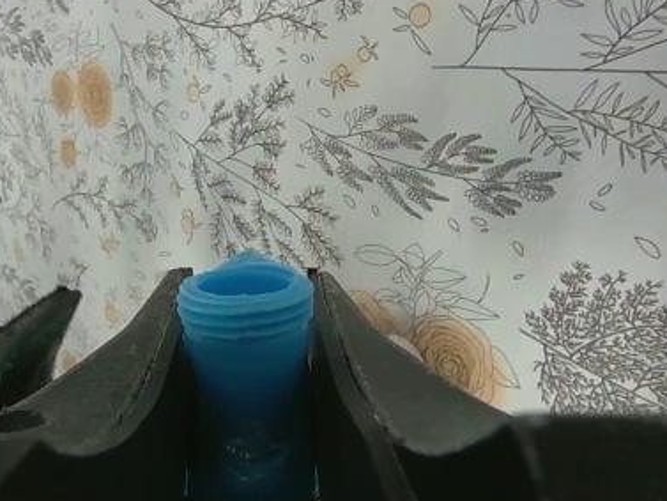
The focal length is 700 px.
Please tell me the depth of point (133, 264) as seen from the camera. No need to be exact. Say it as you would aloud.
=> sixteen inches
Is point (154, 30) or is the bright blue smooth plastic faucet at (245, 372) the farther one from the camera?
=> point (154, 30)
Could you estimate how far point (469, 370) is from the camera? No need to be exact. Say it as you would aloud.
=> ten inches
Which is the more distant of point (130, 475) and point (352, 347)?
=> point (352, 347)
Report the depth value at point (322, 213). No need to be exact. Say it as you would aloud.
=> eleven inches
Give me the range from the camera to point (430, 110). No need to be exact. Say it as you would aloud.
=> ten inches
how far between point (469, 370) and point (130, 475)
No need to be exact. Say it as you would aloud.
=> eight inches
Checking: how far is point (133, 264) from the bright blue smooth plastic faucet at (245, 372)? No need to be exact. Say it as you would aloud.
=> twelve inches
